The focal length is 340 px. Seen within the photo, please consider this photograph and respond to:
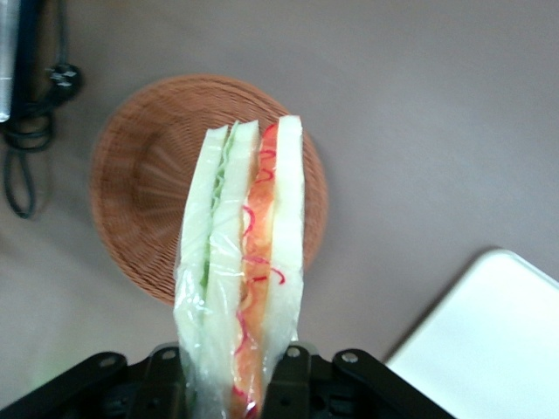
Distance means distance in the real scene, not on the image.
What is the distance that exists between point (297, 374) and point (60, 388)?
2.67 inches

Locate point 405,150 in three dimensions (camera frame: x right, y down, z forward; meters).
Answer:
(0.155, -0.079, 0.422)

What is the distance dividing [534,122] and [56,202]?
64.0 centimetres

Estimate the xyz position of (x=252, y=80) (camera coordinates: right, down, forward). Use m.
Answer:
(-0.036, -0.167, 0.423)

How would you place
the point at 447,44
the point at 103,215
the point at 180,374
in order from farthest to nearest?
the point at 103,215 → the point at 447,44 → the point at 180,374

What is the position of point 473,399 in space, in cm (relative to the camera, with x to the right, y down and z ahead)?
(27.6, 26.7, 48.4)

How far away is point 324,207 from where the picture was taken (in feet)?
1.28

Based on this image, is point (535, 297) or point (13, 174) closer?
point (535, 297)

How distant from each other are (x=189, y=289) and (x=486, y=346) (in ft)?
1.59

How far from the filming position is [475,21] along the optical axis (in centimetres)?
38.4

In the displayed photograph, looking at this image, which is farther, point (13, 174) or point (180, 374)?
point (13, 174)

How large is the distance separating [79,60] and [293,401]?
1.667 feet

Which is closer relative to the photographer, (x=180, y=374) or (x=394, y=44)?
(x=180, y=374)

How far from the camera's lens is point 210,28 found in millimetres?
415

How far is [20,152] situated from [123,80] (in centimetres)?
17.7

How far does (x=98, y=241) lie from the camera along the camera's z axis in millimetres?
496

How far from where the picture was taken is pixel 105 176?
41.9 cm

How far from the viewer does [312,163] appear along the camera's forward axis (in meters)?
0.38

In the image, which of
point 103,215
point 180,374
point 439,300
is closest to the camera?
point 180,374

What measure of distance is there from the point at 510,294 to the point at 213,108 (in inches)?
17.89

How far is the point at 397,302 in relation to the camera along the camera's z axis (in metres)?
0.47

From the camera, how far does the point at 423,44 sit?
394mm

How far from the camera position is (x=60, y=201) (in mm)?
487
